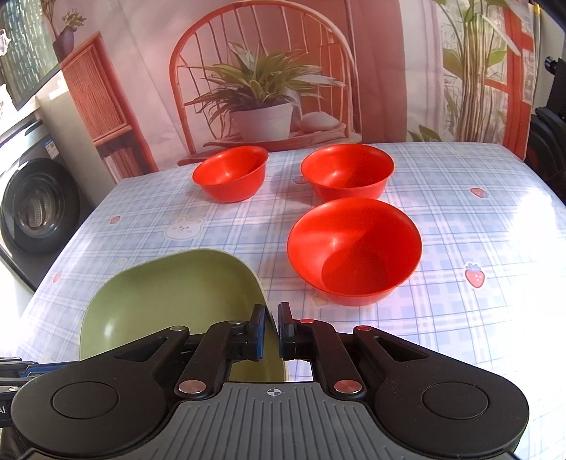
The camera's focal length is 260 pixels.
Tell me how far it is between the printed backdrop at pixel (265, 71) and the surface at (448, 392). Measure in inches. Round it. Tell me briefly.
I'd say 23 in.
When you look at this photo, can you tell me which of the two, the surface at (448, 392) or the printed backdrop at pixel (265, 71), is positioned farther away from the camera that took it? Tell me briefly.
Probably the printed backdrop at pixel (265, 71).
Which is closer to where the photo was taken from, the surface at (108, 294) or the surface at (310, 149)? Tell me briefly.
the surface at (108, 294)
